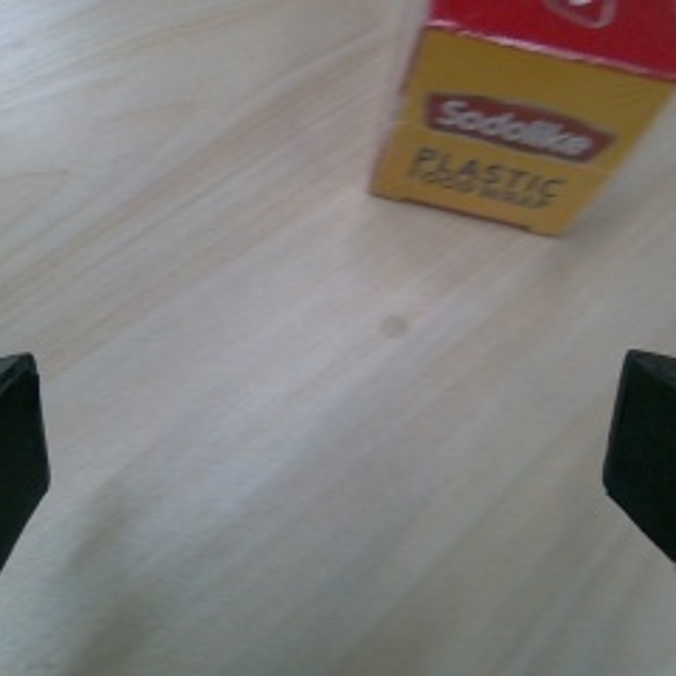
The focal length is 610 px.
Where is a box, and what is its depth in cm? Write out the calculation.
Location: (525, 128)
Endpoints: (398, 116), (652, 116)
Apparent span = 652 - 398 = 254 px
Real span ≈ 5.1 cm
Depth = focal length * real span / apparent span = 610 * 5.1 / 254 = 12.2 cm
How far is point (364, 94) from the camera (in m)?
0.182
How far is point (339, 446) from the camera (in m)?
0.132
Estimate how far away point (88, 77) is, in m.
0.177
